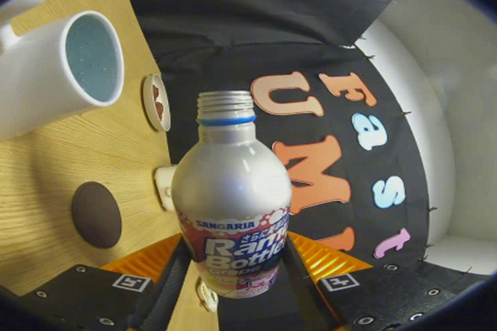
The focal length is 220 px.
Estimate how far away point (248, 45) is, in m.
0.836
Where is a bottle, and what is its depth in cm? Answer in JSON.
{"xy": [232, 179], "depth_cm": 9.5}
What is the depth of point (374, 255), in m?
0.700
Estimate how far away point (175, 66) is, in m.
0.814
